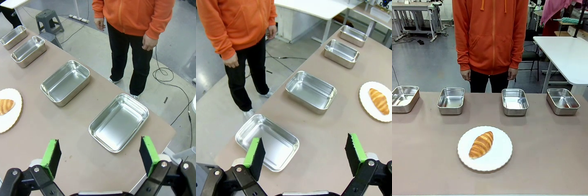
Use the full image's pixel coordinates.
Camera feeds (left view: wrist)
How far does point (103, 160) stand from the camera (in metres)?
0.448

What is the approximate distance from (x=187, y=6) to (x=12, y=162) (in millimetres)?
4022

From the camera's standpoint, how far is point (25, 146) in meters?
0.488

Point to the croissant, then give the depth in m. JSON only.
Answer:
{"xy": [2, 106], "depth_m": 0.544}

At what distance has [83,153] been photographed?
1.520 ft

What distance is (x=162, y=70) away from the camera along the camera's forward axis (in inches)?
66.54

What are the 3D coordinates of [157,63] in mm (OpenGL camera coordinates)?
(765, 436, -1751)

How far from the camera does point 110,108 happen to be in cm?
50.6

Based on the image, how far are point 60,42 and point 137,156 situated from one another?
2143 mm

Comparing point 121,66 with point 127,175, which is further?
point 121,66

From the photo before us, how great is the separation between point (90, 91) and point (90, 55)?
4.806ft

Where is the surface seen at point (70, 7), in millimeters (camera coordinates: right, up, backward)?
(-562, 1946, -2710)

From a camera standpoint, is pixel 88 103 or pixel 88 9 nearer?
pixel 88 103

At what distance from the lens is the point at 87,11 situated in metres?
2.488

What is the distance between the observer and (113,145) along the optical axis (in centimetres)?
47.2

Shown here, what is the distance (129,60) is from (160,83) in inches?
19.67

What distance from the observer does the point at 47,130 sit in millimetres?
513

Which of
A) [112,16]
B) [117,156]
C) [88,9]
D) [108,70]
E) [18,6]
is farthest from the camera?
[88,9]
